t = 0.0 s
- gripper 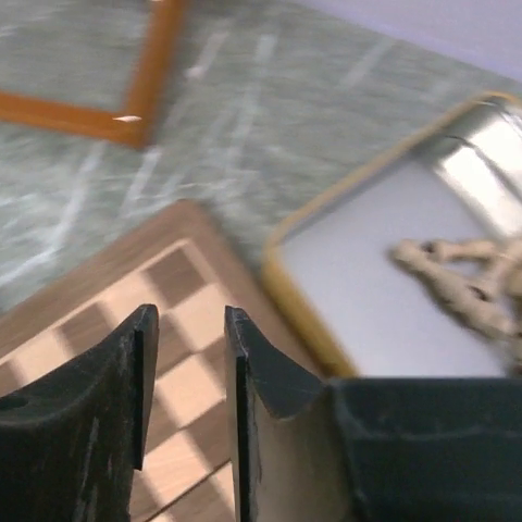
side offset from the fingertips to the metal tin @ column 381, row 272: Right by 11.8 cm.
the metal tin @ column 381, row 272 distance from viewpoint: 30.9 cm.
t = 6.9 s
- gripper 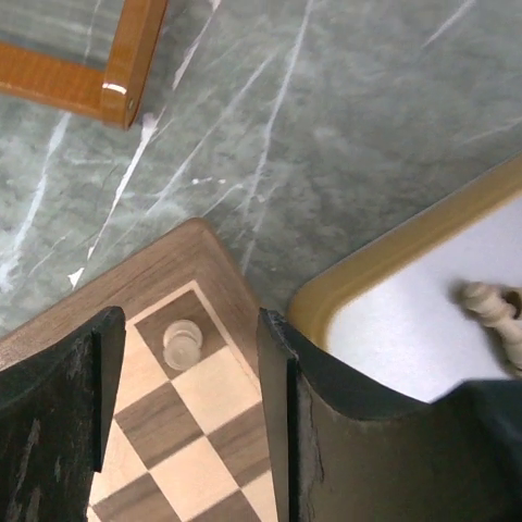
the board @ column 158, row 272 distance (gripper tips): 6.5 cm.
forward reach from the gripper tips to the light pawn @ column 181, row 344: 2.1 cm.
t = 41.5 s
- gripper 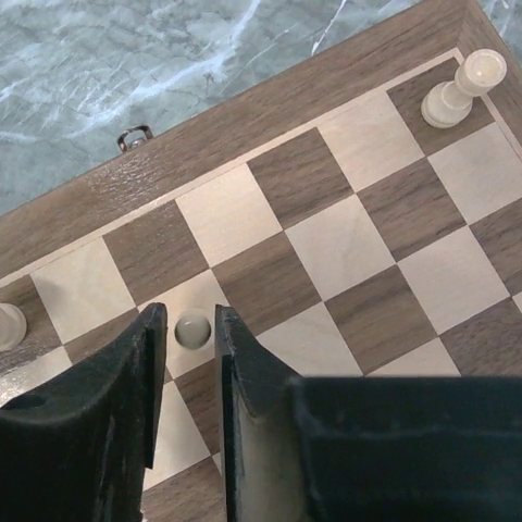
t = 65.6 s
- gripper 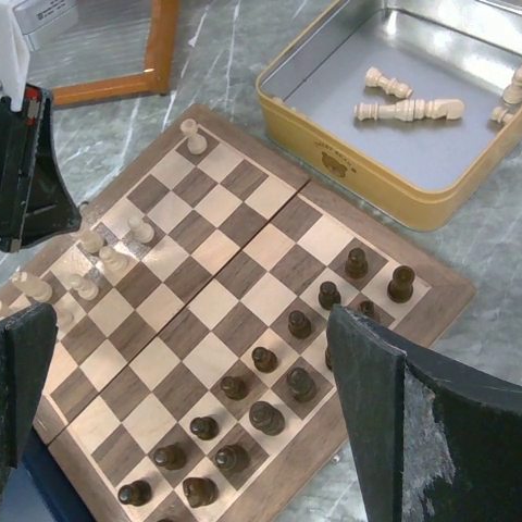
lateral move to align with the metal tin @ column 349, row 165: Right by 11.3 cm.
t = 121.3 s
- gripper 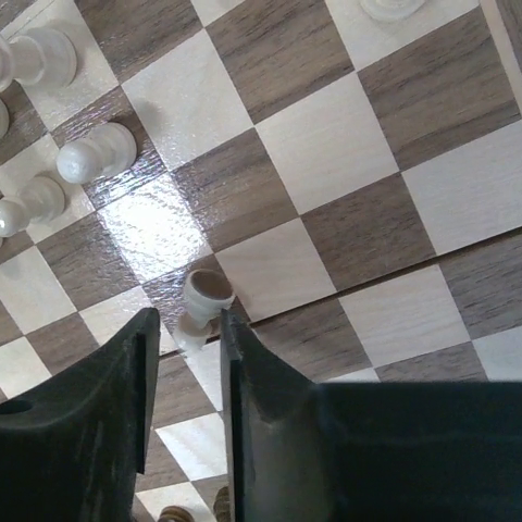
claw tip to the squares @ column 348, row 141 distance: 7.0 cm.
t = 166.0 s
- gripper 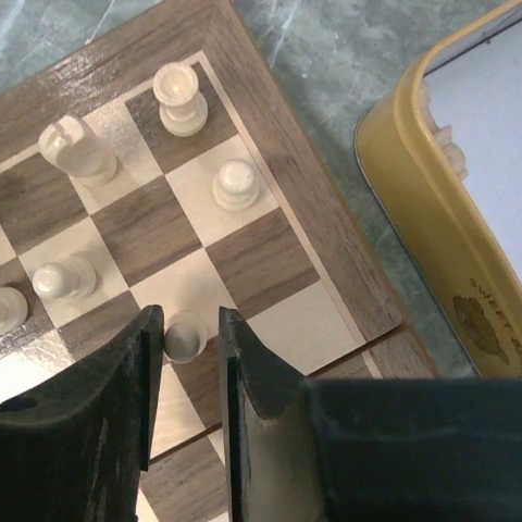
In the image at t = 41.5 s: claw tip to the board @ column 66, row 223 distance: 6.5 cm.
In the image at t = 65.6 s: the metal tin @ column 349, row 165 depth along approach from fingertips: 20.6 cm.
